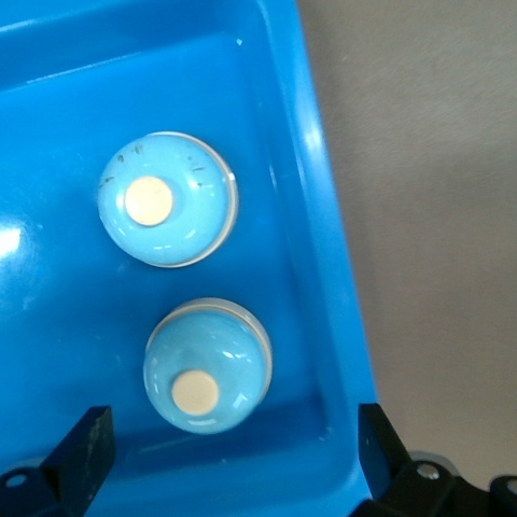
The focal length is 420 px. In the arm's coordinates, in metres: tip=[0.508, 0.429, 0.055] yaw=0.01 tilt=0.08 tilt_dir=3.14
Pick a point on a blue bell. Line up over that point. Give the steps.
Blue bell: at (206, 366)
Spot straight below the gripper: (242, 387)
Gap right in the picture ~ -0.015 m
Gap up in the picture ~ 0.011 m
Picture right, in the arm's axes = (cos(yaw), sin(yaw)) = (cos(0.01), sin(0.01)) = (1.000, 0.010)
Picture up, in the arm's axes = (-sin(yaw), cos(yaw)) = (-0.010, 1.000)
Move = gap right * picture right + gap up * picture up = -0.015 * (1.000, 0.010) + 0.011 * (-0.010, 1.000) = (-0.015, 0.011) m
New position = tip + move = (0.508, 0.429) + (-0.015, 0.011) = (0.493, 0.440) m
Distance to move = sqrt((-0.015)**2 + 0.011**2) = 0.019 m
Already lined up (within 0.02 m)? 0.019 < 0.02, so yes
